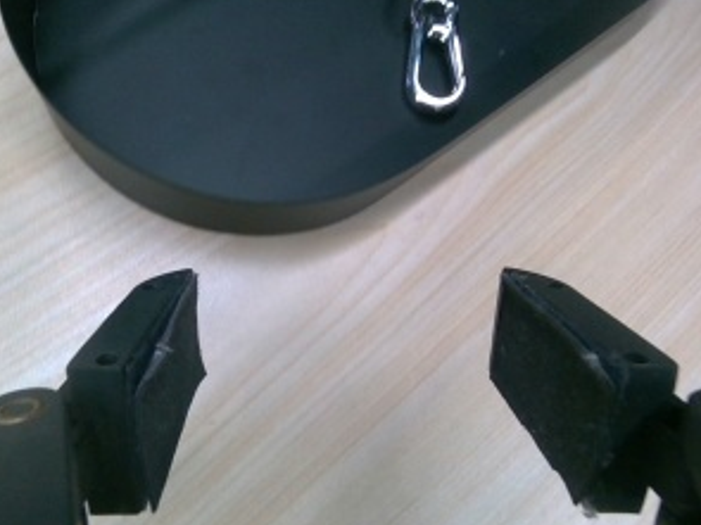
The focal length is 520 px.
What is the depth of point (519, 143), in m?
0.200
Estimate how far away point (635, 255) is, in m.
0.197
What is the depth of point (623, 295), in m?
0.191
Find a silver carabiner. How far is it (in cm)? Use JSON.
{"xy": [438, 34], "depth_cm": 19.8}
